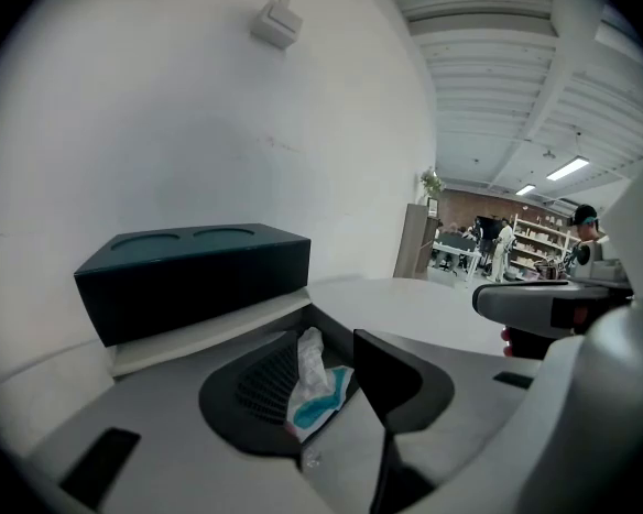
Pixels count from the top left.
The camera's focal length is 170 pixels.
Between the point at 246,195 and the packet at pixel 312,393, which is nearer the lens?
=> packet at pixel 312,393
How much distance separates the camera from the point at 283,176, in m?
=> 0.315
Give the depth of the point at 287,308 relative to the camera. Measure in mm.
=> 202
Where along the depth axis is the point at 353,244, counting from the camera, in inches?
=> 23.2
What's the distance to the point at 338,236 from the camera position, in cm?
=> 50.6
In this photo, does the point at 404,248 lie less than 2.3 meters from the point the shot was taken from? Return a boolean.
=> True
